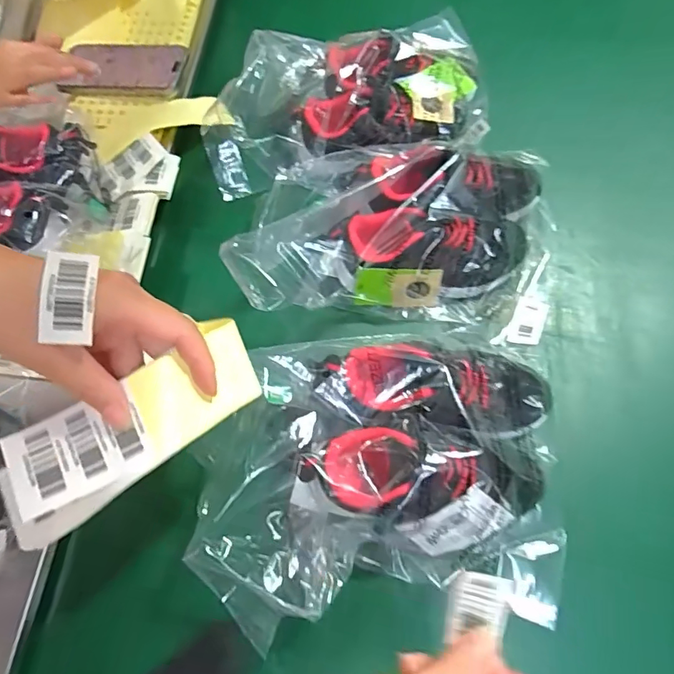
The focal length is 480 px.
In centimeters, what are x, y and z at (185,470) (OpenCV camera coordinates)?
(-13.7, 12.0, 42.3)

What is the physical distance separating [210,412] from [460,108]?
44.9cm

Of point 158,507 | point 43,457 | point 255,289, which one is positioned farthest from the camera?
point 158,507

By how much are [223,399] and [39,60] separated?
448 mm

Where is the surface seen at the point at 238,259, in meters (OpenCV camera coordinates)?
(-0.083, -0.064, 0.391)

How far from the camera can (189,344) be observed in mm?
265

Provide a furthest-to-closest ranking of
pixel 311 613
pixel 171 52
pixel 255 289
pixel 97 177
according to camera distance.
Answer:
pixel 171 52 > pixel 97 177 > pixel 255 289 > pixel 311 613

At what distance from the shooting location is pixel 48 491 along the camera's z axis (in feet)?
0.863

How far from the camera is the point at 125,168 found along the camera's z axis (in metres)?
0.502

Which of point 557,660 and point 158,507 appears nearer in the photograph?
point 158,507

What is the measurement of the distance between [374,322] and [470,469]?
180mm

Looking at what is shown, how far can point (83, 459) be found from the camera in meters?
0.270

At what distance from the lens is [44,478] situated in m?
0.265

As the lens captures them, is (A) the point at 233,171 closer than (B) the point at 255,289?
No

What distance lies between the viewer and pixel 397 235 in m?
0.445

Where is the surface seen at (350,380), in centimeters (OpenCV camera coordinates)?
(0.9, 3.4, 37.9)

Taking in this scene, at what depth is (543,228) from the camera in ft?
1.690

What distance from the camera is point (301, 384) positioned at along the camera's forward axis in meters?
0.373

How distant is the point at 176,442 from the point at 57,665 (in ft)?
0.806

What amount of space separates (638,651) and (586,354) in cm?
28.5

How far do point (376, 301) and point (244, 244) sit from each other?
142mm

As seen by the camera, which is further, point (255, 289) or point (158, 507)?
point (158, 507)

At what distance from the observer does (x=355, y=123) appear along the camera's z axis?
0.500 metres
